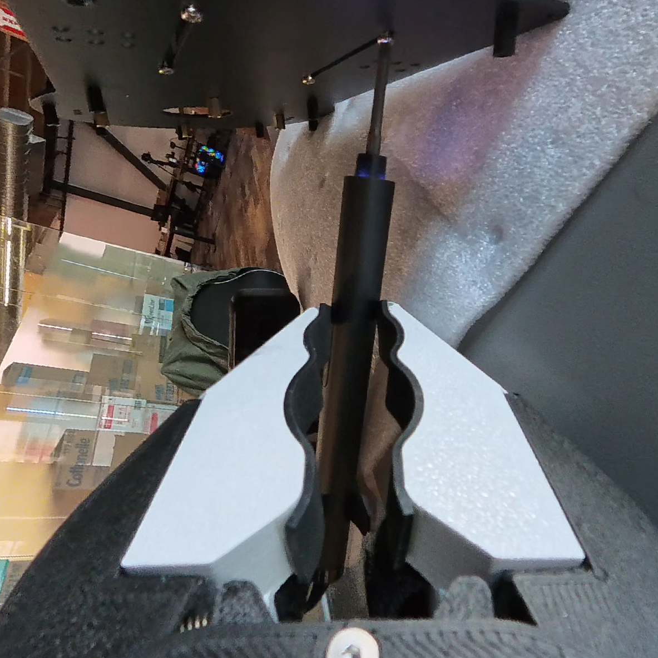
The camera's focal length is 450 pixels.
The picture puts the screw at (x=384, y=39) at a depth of 13.3 cm.
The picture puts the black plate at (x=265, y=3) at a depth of 11.1 cm.
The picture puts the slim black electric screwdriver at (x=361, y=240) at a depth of 13.5 cm.
